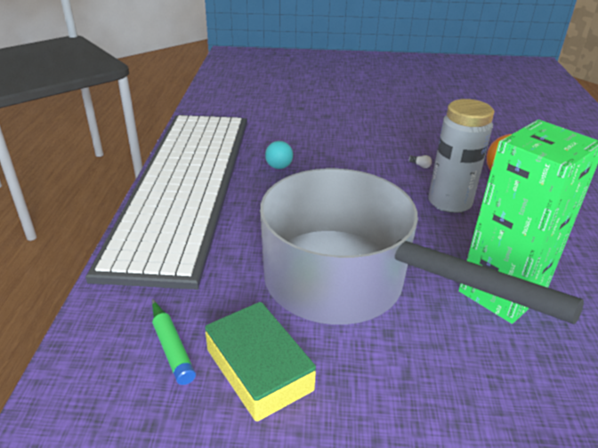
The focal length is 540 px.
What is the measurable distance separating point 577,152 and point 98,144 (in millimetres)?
1881

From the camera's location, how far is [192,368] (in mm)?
508

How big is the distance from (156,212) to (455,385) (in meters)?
0.424

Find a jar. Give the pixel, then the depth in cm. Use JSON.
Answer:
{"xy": [460, 155], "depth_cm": 69.5}

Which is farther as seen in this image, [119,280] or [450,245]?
[450,245]

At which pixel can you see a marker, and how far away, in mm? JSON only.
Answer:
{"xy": [173, 346], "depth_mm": 523}

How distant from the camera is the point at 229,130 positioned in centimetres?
90.8

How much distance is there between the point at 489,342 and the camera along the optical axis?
0.563 metres

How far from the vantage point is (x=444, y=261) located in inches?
19.98

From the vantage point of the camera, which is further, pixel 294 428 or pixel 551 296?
pixel 294 428

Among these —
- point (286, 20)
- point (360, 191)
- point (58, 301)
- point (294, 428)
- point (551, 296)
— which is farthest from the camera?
point (58, 301)

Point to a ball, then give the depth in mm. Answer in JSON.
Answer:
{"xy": [278, 155], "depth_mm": 811}

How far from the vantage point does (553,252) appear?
567mm

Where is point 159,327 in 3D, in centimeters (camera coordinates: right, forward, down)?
(-14.2, 54.5, 10.6)

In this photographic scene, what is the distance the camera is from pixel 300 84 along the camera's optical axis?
1.125 metres

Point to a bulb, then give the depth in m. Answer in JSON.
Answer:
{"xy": [421, 161], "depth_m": 0.843}

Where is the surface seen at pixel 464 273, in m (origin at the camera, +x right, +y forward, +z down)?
(0.150, 0.493, 0.045)

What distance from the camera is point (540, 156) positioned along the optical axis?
0.487m

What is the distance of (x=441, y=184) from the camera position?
73.1cm

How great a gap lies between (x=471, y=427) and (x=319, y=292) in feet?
0.610

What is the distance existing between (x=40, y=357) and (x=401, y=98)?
81.0 cm
